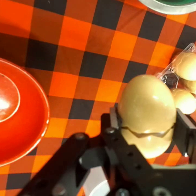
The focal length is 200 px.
- the tan egg at pixel (147, 103) major axis length (centimetres): 6.5
- the tan egg at pixel (147, 103) width (real) (centimetres): 4.2
- shallower of the red bowl at pixel (34, 127) and the tan egg at pixel (147, 103): tan egg
